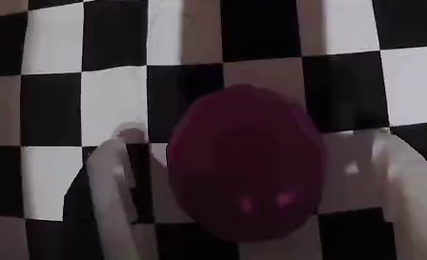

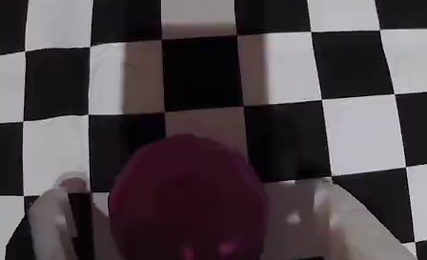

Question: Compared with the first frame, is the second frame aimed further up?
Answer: Yes

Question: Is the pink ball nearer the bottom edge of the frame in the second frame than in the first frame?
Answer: Yes

